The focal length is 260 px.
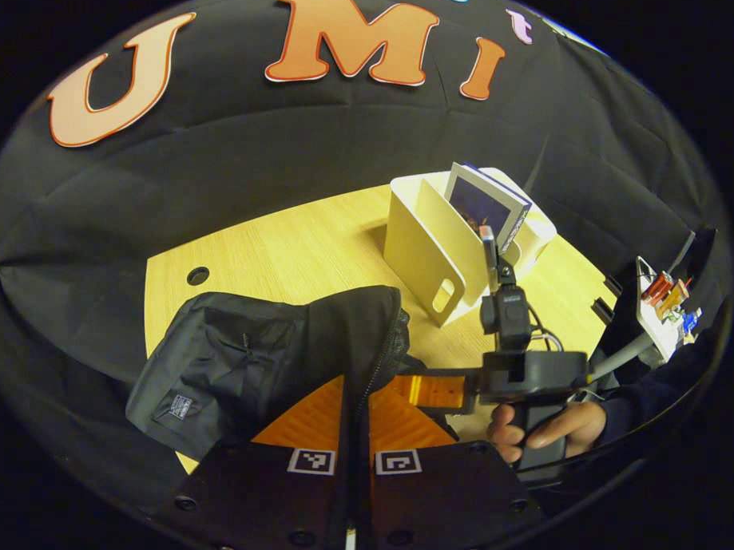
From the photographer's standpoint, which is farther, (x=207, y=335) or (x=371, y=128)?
(x=371, y=128)

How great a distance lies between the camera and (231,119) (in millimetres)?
343

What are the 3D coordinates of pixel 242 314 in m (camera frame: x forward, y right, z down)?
(0.324, -0.174, 0.062)

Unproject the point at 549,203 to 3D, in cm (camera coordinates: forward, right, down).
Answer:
(91.8, 84.8, -37.7)

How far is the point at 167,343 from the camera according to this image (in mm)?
275

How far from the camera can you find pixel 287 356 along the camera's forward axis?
0.997ft

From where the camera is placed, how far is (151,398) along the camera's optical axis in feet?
0.723

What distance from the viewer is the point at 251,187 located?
1.666 ft

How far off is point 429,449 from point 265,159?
0.580 m

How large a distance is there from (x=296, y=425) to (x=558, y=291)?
690 millimetres

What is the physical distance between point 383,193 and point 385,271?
0.322 m

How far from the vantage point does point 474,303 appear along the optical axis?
18.45 inches

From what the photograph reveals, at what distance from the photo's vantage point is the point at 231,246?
532mm

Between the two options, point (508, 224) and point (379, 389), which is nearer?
point (379, 389)

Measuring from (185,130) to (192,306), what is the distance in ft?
1.208

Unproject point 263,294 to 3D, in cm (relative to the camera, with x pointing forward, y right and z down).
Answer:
(46.1, -19.9, 4.2)

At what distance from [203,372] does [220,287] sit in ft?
0.777

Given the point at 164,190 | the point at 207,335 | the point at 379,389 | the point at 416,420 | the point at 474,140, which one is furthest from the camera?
the point at 474,140

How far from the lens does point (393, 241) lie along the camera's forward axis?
1.578ft

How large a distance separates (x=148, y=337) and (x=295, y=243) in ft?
1.330

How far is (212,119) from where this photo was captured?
0.321 m

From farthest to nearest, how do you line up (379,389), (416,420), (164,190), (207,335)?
(164,190)
(207,335)
(379,389)
(416,420)
